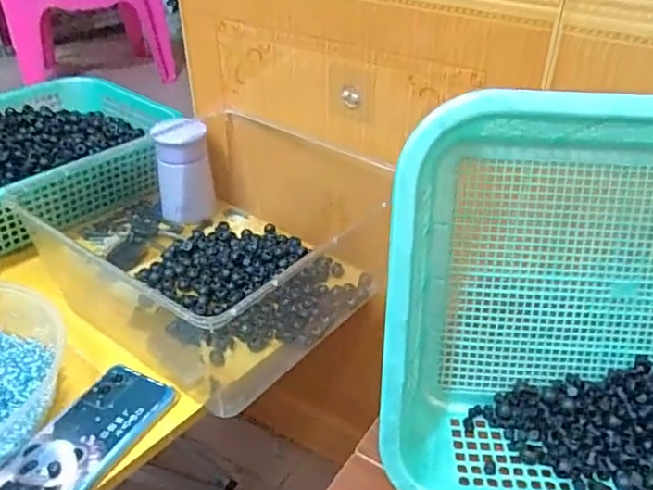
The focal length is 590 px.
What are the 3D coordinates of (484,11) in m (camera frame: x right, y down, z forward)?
(0.149, -0.219, 0.546)

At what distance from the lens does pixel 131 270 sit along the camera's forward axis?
711 millimetres

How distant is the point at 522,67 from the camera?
54.4 centimetres

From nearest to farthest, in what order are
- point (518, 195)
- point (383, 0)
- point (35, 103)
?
point (518, 195) < point (383, 0) < point (35, 103)

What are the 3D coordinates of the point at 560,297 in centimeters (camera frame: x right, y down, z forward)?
(19.6, 4.4, 48.3)

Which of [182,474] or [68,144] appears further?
[182,474]

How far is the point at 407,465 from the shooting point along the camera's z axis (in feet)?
1.387

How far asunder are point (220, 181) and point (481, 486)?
54.6 cm

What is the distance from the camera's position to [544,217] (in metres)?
0.471

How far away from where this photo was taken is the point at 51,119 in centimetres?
90.4

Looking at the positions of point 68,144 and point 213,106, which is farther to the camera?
point 68,144

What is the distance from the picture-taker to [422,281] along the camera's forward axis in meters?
0.471

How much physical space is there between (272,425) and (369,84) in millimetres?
636

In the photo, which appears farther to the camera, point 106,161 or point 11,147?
point 11,147

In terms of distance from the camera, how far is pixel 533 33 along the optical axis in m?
0.527

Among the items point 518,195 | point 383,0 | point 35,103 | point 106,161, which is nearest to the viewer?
point 518,195

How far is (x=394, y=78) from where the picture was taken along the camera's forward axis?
0.623m

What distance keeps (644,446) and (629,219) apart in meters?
0.178

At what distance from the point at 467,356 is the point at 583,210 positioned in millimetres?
154

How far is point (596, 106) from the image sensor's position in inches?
14.63

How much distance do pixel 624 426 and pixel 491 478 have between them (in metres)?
0.118

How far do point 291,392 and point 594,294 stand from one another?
2.171 feet

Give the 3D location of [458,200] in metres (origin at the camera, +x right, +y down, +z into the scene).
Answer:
(0.107, -0.036, 0.469)
